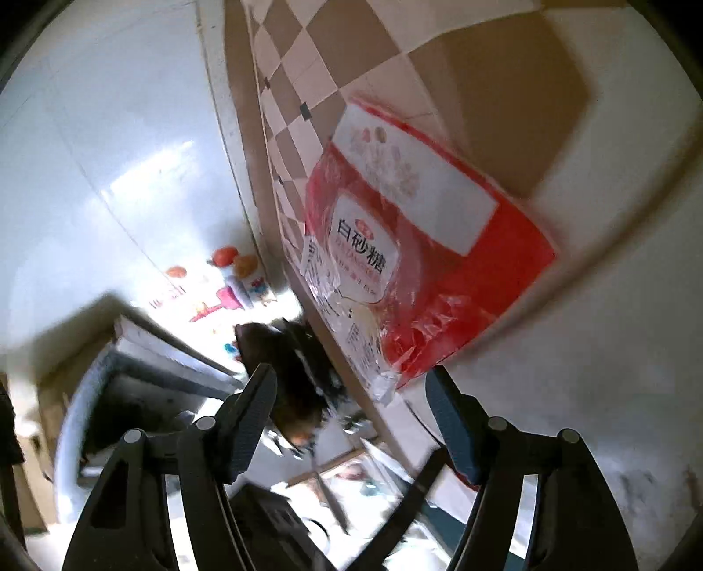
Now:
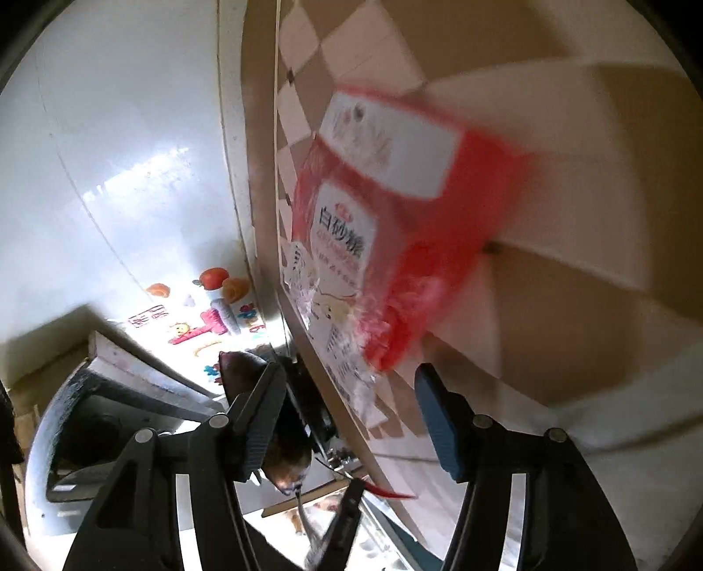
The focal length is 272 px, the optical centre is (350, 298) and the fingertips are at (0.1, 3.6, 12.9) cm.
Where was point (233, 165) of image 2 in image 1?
[233, 155]
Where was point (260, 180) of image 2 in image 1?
[256, 164]
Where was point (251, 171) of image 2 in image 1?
[248, 157]
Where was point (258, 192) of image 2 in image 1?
[256, 175]
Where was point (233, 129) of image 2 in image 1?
[228, 125]
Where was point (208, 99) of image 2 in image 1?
[202, 100]
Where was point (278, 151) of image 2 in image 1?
[267, 139]
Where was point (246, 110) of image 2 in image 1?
[236, 105]
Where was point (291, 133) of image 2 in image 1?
[276, 126]
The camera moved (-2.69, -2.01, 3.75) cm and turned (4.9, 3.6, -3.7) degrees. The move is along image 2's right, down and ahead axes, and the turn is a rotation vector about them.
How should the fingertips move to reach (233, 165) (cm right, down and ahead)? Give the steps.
Match in image 1: (233, 155)
Lens distortion: too large to triangulate
Depth ~ 26.0 cm
Right of the camera ~ -13.2 cm
Down from the camera ~ -15.0 cm
Offset = (right, down, depth) - fingertips = (-13.2, -15.0, 26.0) - (0.1, 3.6, 12.9) = (-13.3, -18.6, 13.1) cm
Between the fingers? no
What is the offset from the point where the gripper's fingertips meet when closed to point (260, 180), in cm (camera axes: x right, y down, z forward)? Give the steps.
Match in image 1: (256, 164)
Lens distortion: too large to triangulate
Depth ~ 25.8 cm
Right of the camera ~ -9.6 cm
Down from the camera ~ -12.6 cm
Offset = (right, down, depth) - fingertips = (-9.6, -12.6, 25.8) - (0.1, 3.6, 12.9) = (-9.7, -16.2, 12.9) cm
Between the fingers? no
